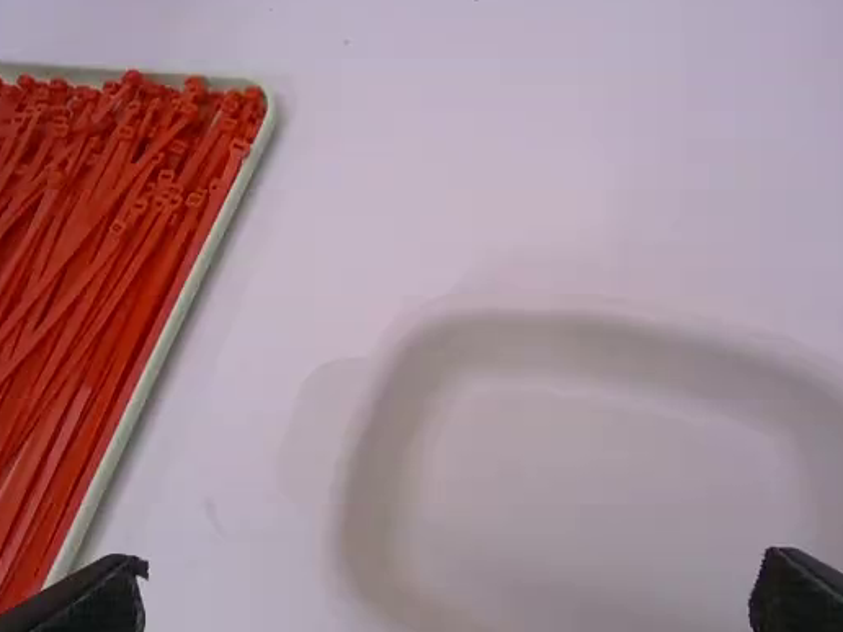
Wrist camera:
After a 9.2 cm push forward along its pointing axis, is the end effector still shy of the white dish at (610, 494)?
Yes

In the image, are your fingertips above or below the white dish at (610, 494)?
Below

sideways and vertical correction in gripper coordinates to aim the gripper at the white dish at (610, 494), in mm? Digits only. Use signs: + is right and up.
(64, -91)

